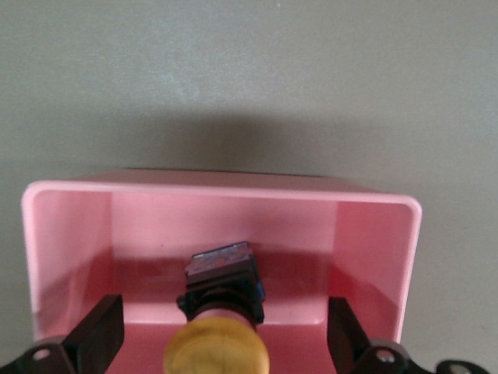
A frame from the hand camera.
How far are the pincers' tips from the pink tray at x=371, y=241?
7.4 cm
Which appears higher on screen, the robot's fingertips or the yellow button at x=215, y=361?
the robot's fingertips
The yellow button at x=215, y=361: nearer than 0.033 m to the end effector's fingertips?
no
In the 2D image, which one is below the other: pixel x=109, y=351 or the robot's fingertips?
pixel x=109, y=351
